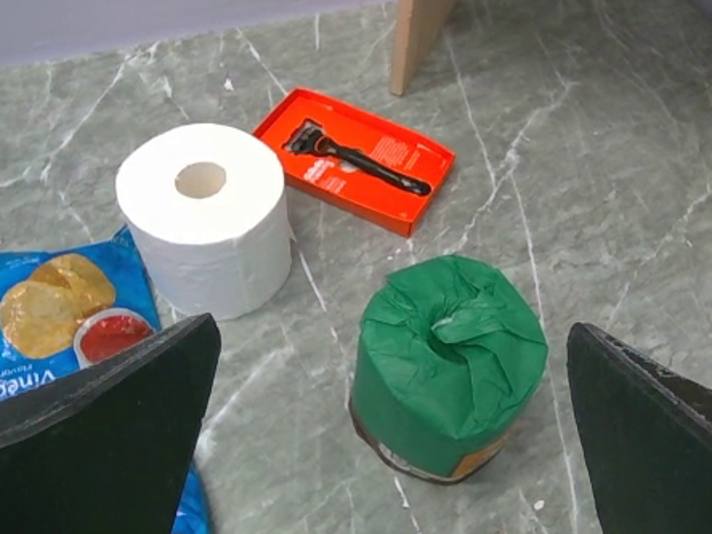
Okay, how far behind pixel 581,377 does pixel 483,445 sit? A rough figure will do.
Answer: 23 cm
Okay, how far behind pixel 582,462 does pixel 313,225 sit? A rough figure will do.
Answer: 11 cm
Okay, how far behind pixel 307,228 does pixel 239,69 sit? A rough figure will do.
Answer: 11 cm
